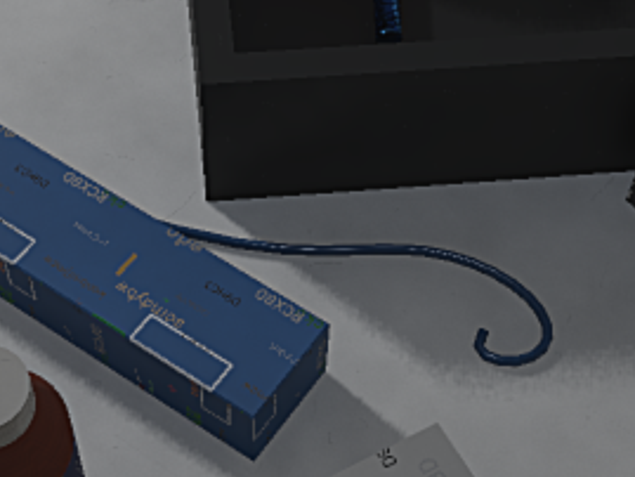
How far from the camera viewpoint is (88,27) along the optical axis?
64.2cm

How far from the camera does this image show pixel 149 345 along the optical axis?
510 millimetres

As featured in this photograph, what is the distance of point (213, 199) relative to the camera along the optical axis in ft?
1.937

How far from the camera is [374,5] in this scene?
63.9cm
